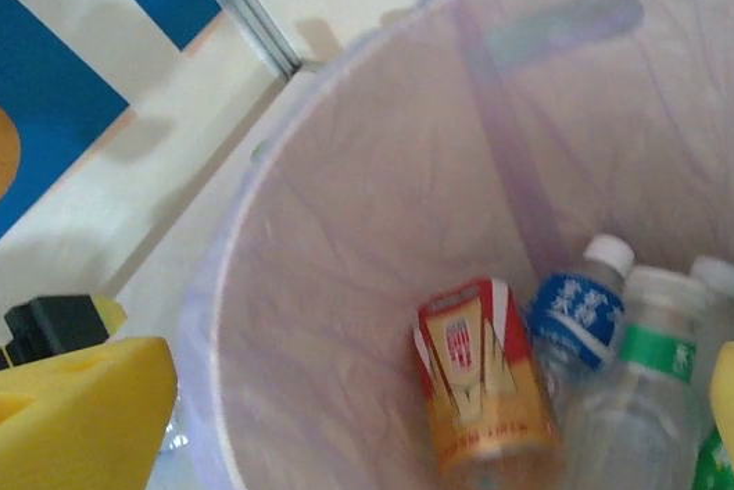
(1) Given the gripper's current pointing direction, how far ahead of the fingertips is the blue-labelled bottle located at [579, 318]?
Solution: around 17.2 centimeters
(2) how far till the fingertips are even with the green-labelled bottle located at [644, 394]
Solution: around 11.2 centimeters
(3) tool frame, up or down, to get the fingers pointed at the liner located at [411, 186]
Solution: down
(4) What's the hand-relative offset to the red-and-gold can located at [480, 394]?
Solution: right by 1.8 centimeters, down by 12.6 centimeters, forward by 10.4 centimeters
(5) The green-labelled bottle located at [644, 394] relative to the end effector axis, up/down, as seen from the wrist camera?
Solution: down by 13.5 centimeters
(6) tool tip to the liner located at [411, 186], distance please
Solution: around 19.8 centimeters
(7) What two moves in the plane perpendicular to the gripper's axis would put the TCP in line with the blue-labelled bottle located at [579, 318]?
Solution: right by 7.9 centimeters, down by 14.2 centimeters
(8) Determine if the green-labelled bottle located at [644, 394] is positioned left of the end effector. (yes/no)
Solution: no
